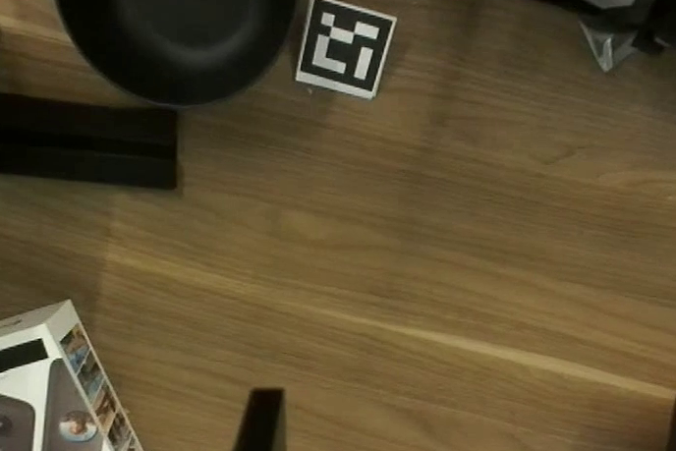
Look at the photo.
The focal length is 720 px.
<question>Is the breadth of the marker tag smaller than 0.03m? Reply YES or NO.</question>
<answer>NO</answer>
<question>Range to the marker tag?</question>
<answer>0.563m</answer>
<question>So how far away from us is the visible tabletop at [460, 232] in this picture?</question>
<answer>0.629m</answer>
